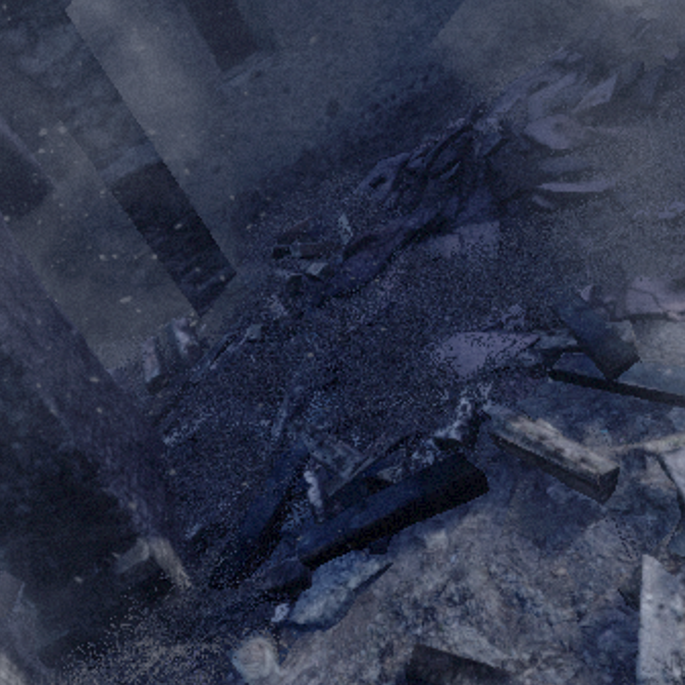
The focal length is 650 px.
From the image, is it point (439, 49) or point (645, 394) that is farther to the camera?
point (439, 49)

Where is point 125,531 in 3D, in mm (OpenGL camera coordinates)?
(-1325, -1153, -4108)

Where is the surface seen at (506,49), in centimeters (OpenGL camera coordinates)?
(247, 439, -956)

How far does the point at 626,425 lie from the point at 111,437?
3408 millimetres

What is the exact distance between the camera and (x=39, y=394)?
3940 mm

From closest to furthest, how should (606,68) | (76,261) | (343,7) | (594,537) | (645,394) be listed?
(594,537) → (645,394) → (606,68) → (76,261) → (343,7)

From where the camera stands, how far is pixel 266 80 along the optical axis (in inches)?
331

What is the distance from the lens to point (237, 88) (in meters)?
8.32

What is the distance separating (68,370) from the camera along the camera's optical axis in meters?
4.51

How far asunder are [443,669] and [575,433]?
5.68ft

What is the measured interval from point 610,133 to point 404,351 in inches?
126

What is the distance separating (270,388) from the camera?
571 cm

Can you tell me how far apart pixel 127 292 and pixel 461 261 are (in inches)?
178

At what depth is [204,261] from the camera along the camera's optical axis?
23.5 ft

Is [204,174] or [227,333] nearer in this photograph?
[227,333]

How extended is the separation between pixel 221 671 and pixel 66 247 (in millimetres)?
5569

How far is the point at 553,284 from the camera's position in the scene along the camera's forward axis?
213 inches

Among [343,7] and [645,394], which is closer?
[645,394]

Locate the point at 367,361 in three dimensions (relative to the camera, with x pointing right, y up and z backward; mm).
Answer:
(211, -146, -5142)

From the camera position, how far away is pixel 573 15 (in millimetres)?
9028

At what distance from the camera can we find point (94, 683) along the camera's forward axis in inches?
157

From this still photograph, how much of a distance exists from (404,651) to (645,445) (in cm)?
176

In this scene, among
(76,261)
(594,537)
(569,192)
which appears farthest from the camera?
(76,261)
